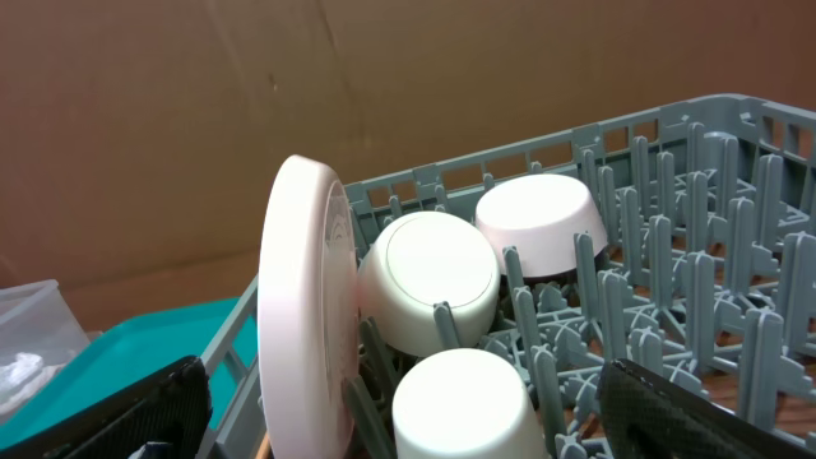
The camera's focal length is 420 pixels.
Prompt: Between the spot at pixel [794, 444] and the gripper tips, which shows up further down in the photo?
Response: the spot at pixel [794, 444]

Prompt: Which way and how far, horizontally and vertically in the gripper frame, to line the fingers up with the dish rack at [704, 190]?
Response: right by 24.6 centimeters and down by 4.2 centimeters

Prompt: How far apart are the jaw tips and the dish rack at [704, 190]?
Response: 35.4 centimeters

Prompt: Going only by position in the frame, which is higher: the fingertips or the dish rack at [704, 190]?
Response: the dish rack at [704, 190]

